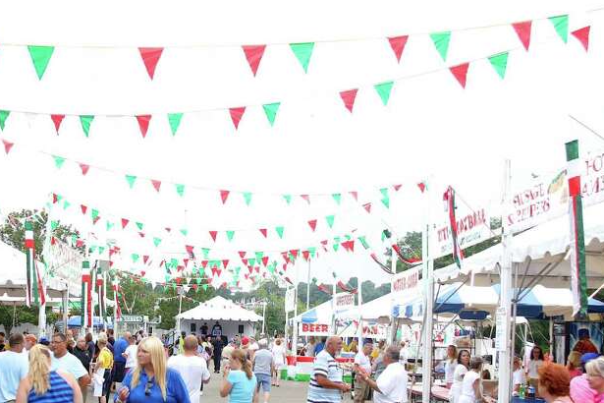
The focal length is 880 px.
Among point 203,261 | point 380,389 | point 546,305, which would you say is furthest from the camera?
point 203,261

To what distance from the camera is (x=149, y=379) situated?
23.2 ft

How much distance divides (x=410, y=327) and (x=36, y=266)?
2189 centimetres

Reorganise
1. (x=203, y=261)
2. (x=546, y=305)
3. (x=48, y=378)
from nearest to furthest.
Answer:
(x=48, y=378) < (x=546, y=305) < (x=203, y=261)

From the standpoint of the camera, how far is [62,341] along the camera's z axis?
828 centimetres

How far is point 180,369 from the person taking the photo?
9.90 m

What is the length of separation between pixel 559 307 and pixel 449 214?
922 centimetres

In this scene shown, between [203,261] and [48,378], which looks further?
[203,261]

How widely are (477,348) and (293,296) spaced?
17.6 m

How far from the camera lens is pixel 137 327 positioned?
70781 millimetres

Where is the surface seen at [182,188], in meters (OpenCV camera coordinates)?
(-2.35, -0.26, 17.19)

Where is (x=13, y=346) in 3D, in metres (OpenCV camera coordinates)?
(-3.48, 1.74, 10.32)

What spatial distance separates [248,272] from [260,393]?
19.1 metres

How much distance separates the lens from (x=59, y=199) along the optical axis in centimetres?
2129

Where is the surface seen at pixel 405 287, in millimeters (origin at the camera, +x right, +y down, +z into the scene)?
(2342, 1982, 20517)

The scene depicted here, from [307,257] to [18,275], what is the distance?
15400 mm

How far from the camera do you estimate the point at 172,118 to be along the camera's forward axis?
11.5 meters

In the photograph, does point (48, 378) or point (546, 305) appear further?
point (546, 305)

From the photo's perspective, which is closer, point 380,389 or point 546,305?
point 380,389

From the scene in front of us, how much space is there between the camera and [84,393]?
18.1 metres

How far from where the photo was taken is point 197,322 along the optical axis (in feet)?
224

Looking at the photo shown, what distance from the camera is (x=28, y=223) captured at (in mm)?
17193

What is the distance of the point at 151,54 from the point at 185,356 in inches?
136
